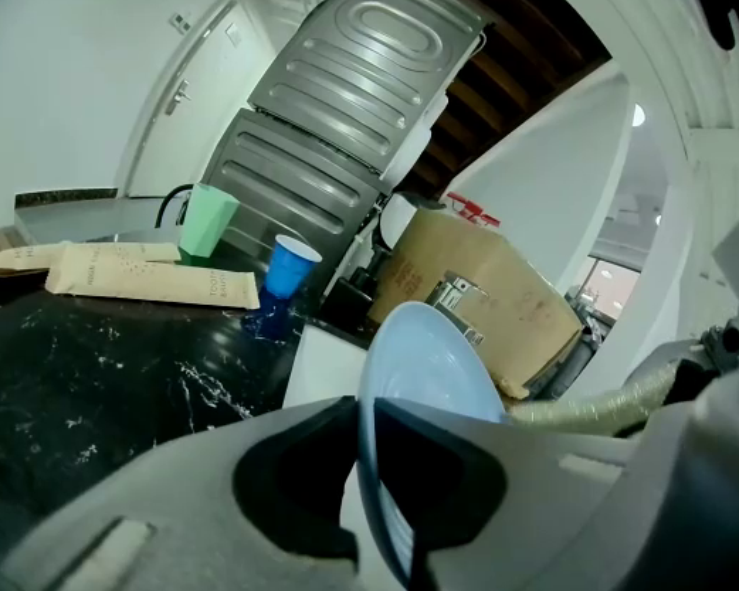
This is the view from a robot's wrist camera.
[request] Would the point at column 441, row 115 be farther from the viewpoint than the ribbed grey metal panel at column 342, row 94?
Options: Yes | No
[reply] Yes
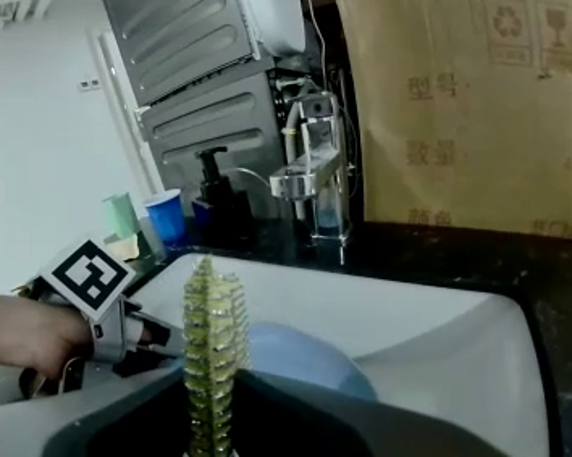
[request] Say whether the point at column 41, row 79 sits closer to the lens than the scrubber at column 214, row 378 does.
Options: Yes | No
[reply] No
